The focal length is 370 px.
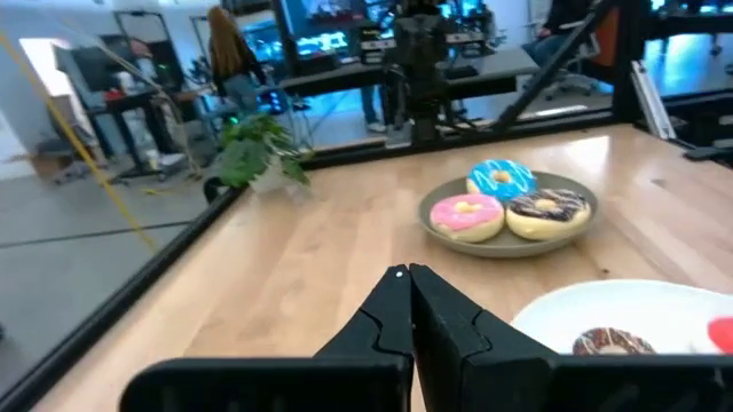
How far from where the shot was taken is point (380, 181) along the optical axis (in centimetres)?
66.3

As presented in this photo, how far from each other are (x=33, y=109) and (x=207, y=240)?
577.6 centimetres

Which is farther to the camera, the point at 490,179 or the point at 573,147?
the point at 573,147

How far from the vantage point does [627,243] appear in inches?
14.67

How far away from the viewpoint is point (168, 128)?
4331 millimetres

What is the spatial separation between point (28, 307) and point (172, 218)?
3.442 feet

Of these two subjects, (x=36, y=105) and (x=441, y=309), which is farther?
(x=36, y=105)

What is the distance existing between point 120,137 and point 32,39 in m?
1.258

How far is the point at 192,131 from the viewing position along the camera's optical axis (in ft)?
15.020

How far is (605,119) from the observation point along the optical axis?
2.301 ft

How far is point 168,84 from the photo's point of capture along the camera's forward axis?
173.13 inches

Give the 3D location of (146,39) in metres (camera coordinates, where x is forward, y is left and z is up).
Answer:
(4.207, 2.560, 1.949)

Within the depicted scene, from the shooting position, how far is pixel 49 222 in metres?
3.616

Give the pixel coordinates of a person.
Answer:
(230,57)

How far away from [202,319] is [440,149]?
0.538 metres

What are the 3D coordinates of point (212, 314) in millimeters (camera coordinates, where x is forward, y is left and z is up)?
(407, 173, -116)

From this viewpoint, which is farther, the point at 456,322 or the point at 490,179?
the point at 490,179

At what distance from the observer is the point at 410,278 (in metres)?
0.094
